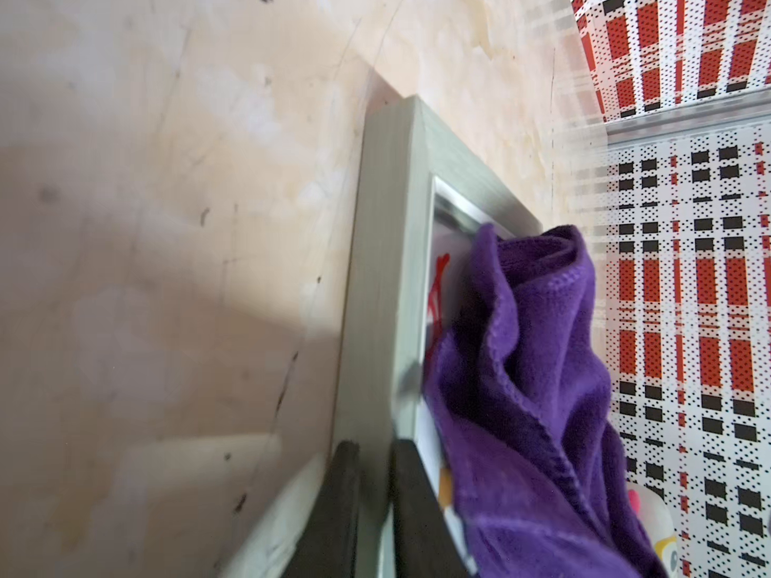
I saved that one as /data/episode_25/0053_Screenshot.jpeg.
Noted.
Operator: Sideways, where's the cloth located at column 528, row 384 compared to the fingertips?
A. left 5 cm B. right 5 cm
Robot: B
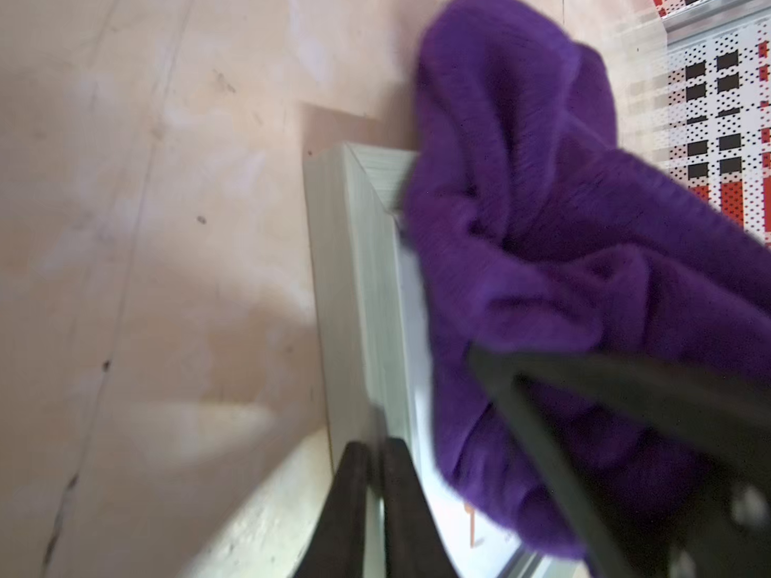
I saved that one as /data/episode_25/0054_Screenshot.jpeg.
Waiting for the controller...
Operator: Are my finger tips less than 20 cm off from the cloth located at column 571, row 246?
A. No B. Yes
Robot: B
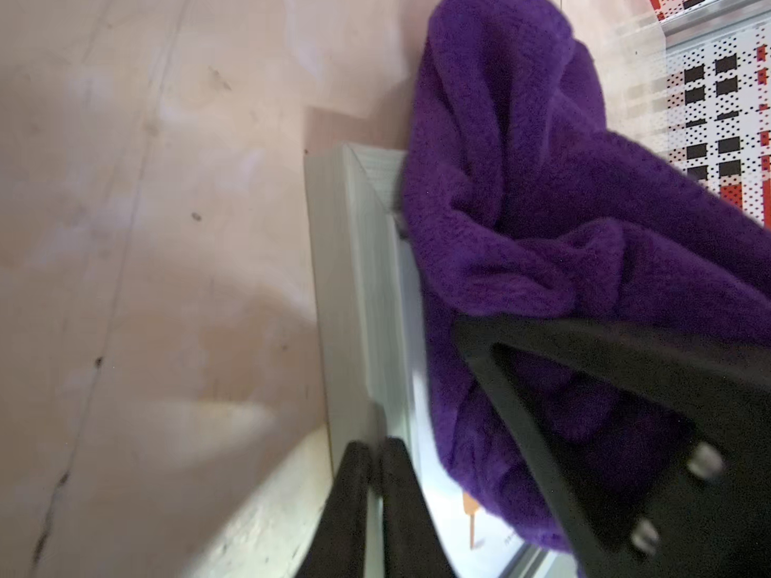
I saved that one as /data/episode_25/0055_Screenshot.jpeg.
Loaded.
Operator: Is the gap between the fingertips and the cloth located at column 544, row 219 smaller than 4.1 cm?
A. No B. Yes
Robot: A
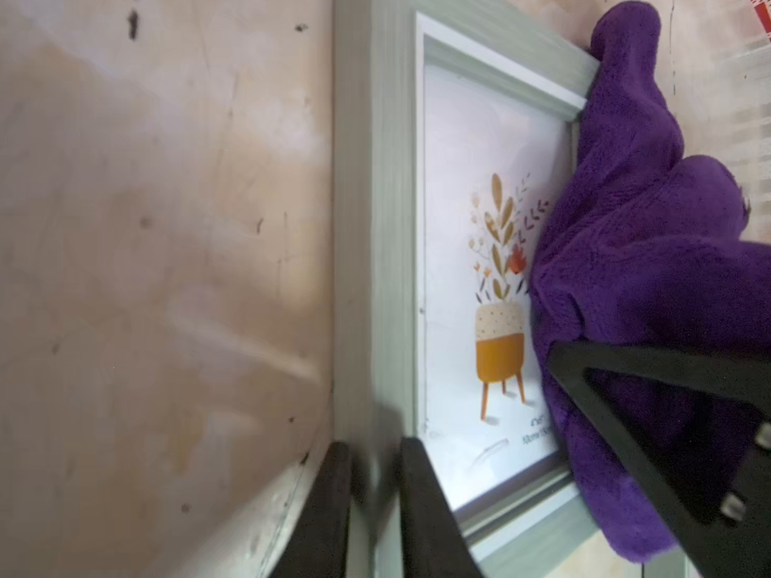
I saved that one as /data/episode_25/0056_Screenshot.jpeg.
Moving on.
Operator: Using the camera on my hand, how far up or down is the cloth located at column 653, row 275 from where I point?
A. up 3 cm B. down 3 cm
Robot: A
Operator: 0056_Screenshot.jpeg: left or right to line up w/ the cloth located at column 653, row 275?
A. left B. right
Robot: B
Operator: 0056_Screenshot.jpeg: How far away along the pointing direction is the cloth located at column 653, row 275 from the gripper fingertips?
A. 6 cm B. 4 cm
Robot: B
